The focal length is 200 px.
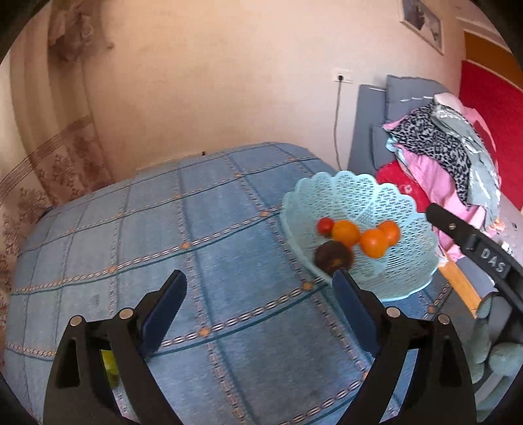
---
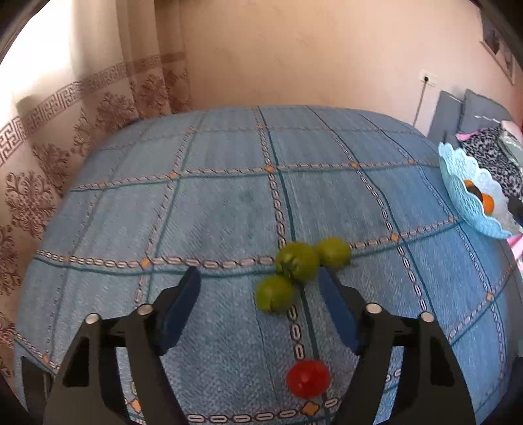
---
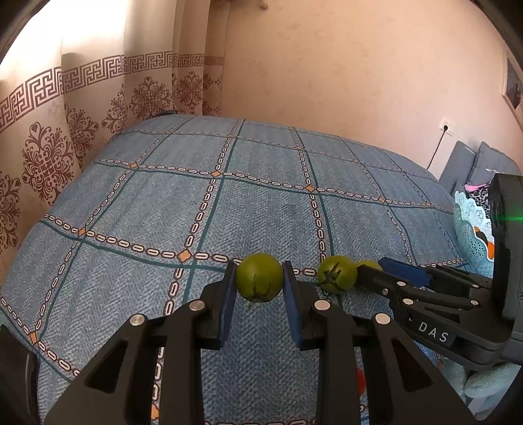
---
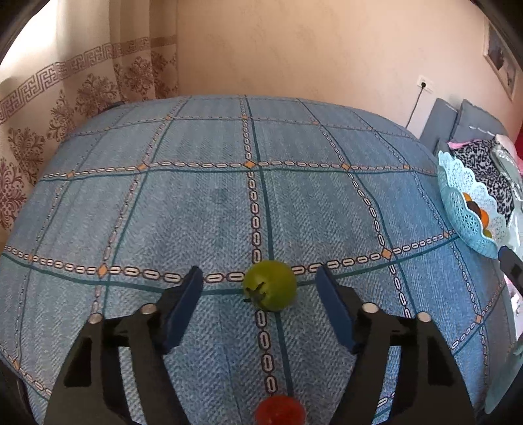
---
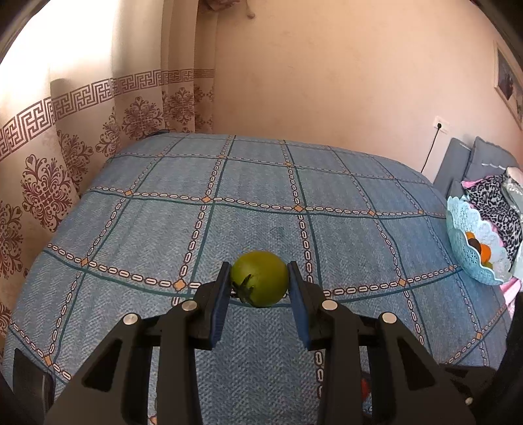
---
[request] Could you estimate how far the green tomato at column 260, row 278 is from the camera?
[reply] The estimated depth of the green tomato at column 260, row 278 from the camera is 0.103 m.
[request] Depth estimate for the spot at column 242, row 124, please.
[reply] The camera sees the spot at column 242, row 124 at a depth of 1.056 m.
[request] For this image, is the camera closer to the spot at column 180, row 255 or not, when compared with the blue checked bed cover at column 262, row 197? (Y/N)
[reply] Y
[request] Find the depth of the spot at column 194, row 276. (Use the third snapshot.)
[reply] The distance between the lens and the spot at column 194, row 276 is 0.147 m.
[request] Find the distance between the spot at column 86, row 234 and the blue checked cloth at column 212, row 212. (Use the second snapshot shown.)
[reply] The spot at column 86, row 234 and the blue checked cloth at column 212, row 212 are 0.167 m apart.
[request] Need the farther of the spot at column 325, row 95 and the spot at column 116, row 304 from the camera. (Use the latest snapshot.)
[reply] From the camera's viewpoint, the farther of the spot at column 325, row 95 and the spot at column 116, row 304 is the spot at column 325, row 95.
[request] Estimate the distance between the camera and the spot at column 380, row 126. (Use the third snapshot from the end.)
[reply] The picture puts the spot at column 380, row 126 at a depth of 0.974 m.
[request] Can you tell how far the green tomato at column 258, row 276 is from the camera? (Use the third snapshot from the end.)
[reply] From where the picture was taken, the green tomato at column 258, row 276 is about 0.102 m away.
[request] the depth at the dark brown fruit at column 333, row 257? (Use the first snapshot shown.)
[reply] The distance between the lens and the dark brown fruit at column 333, row 257 is 0.184 m.
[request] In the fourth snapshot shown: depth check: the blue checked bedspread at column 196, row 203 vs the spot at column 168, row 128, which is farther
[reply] Checking the blue checked bedspread at column 196, row 203 against the spot at column 168, row 128, the farther from the camera turns out to be the spot at column 168, row 128.
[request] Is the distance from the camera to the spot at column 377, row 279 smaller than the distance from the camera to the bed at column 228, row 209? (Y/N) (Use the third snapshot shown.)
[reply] Y
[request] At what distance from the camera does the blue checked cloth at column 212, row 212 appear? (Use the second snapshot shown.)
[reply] The distance from the camera to the blue checked cloth at column 212, row 212 comes out to 0.203 m.
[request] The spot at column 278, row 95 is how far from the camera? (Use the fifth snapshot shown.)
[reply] The depth at the spot at column 278, row 95 is 0.939 m.
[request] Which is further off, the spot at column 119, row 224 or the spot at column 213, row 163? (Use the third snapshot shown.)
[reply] Of the spot at column 119, row 224 and the spot at column 213, row 163, the one sitting further away is the spot at column 213, row 163.
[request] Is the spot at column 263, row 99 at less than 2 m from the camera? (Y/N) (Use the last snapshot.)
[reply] Y
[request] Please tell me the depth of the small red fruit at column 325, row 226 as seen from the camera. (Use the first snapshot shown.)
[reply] Along the camera's viewing axis, the small red fruit at column 325, row 226 is 0.260 m out.
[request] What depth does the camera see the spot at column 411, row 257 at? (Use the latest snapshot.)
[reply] The estimated depth of the spot at column 411, row 257 from the camera is 0.221 m.
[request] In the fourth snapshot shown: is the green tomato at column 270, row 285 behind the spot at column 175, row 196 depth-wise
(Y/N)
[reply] N
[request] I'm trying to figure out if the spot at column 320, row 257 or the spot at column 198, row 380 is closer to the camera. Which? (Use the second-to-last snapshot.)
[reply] Weighing the spot at column 320, row 257 against the spot at column 198, row 380 for camera distance, the nearer is the spot at column 198, row 380.
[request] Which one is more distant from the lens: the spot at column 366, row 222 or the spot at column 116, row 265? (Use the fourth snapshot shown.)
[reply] Checking the spot at column 366, row 222 against the spot at column 116, row 265, the farther from the camera turns out to be the spot at column 366, row 222.
